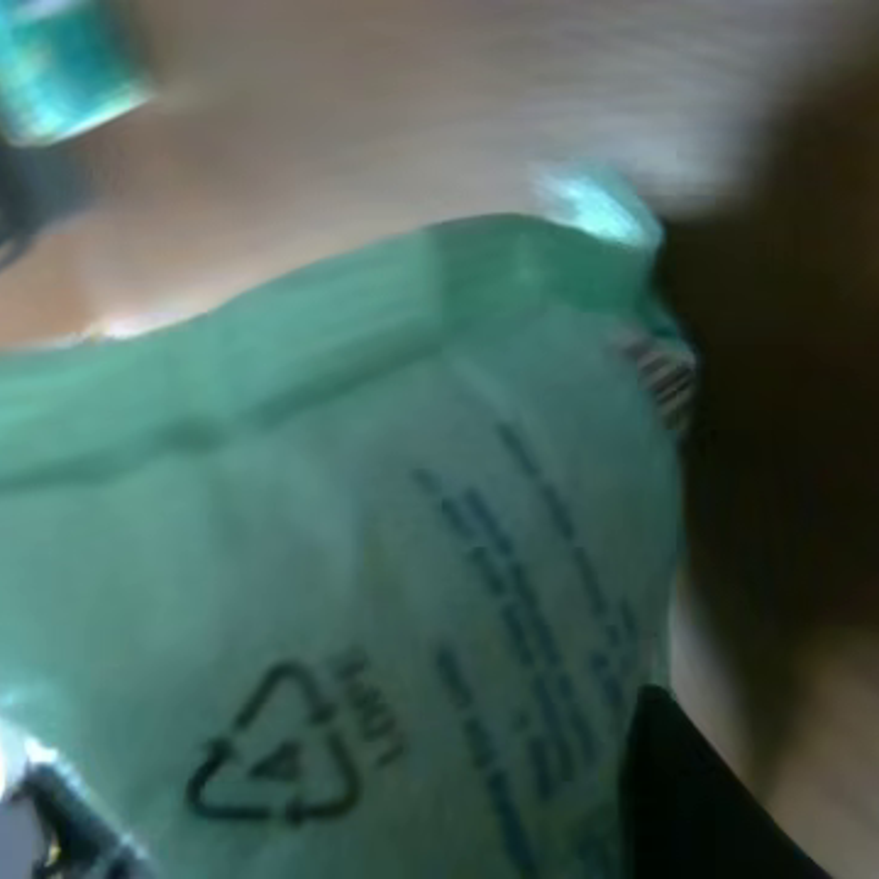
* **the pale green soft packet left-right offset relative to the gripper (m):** 0.02 to the left
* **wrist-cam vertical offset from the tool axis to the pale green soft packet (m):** 0.04 up
